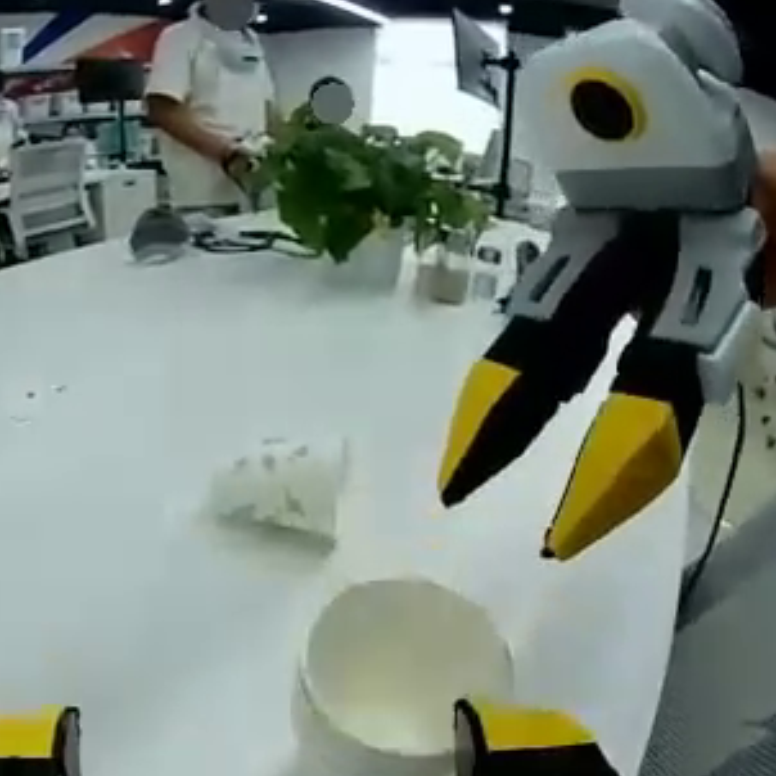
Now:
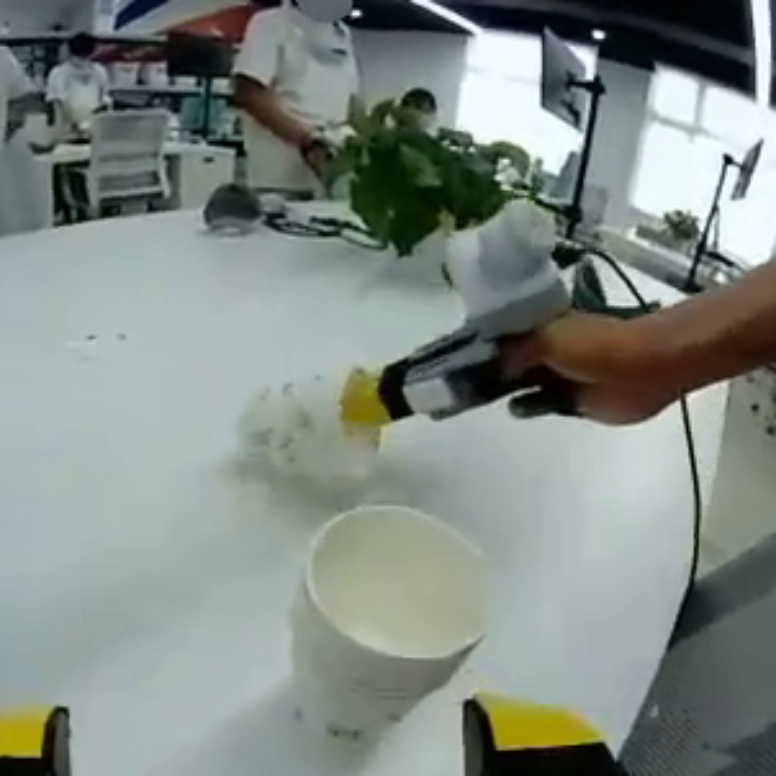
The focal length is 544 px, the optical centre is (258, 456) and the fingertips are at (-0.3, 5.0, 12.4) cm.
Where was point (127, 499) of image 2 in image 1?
[97, 569]
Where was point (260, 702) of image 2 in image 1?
out of view
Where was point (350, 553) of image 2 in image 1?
[355, 629]
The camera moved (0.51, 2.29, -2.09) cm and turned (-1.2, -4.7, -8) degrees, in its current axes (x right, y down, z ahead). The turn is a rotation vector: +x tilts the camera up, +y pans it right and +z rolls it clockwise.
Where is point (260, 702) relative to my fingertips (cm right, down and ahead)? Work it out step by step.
In image 1: out of view, so can't triangulate
Depth ≈ 25.8 cm
Right of the camera ≈ 0.1 cm
Down from the camera ≈ 12.6 cm
Offset = (right, down, depth) − fingertips = (0.1, 12.6, 25.8) − (-0.3, 5.0, 12.4) = (0.4, 7.6, 13.4) cm
Between the fingers? no
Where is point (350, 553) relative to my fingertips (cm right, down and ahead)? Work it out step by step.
In image 1: (355, 629)
Lens distortion: small
With the camera's turn undone = (355, 629) rotated by (1.2, 4.7, 8) degrees = (376, 634)
Parallax in y = 634 − 553 = 81 px
Pixels from centre = 634 − 456 = 178 px
Depth = (focal length × move down − pixels from centre × move ahead) ÷ parallax = (544 × 2.29 − 178 × (-2.09)) ÷ 81 = (1245.76 − (-372.02)) ÷ 81 = 1617.78 ÷ 81 = 20.0 cm
Right of the camera ≈ 3.5 cm
Down from the camera ≈ 3.7 cm
Offset = (right, down, depth) − fingertips = (3.5, 3.7, 20.0) − (-0.3, 5.0, 12.4) = (3.8, -1.3, 7.6) cm
Between the fingers? no
